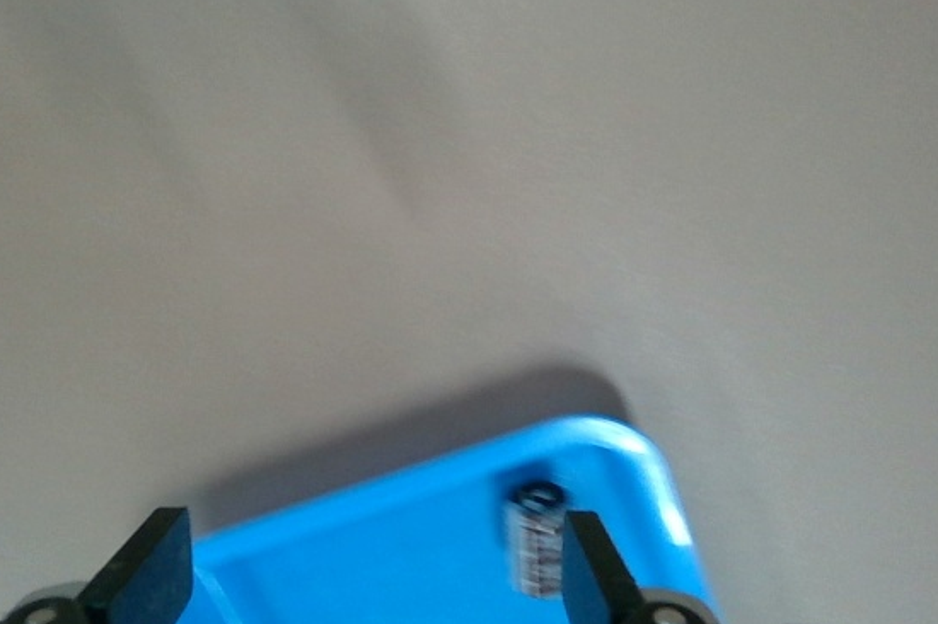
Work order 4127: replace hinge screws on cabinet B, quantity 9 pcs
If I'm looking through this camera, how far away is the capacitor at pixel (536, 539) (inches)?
11.8
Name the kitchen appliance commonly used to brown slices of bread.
A toaster
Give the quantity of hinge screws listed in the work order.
The work order lists 9 pcs of hinge screws.
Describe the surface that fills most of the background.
It is a plain, smooth greyish surface with soft shadows on it.
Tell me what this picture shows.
A slightly blurry view past two dark gripper fingers shows a bright blue tray with a small cylindrical object in it, set against a plain grey surface.
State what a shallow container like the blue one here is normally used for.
It is normally used for holding or carrying small items.
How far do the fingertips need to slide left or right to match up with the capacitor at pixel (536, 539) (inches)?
2.5 right
